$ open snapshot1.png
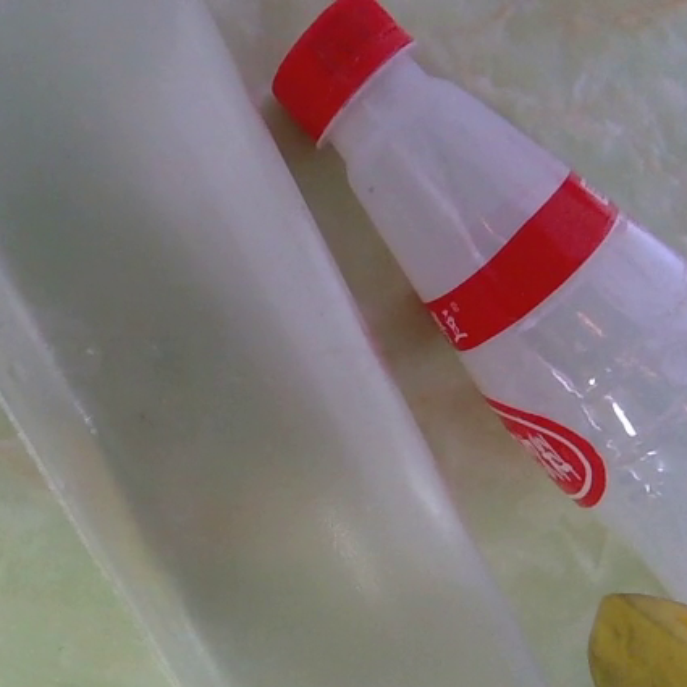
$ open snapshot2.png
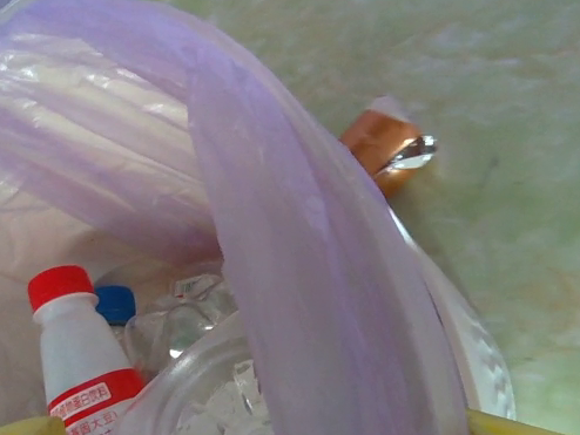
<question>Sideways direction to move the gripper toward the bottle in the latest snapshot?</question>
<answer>left</answer>
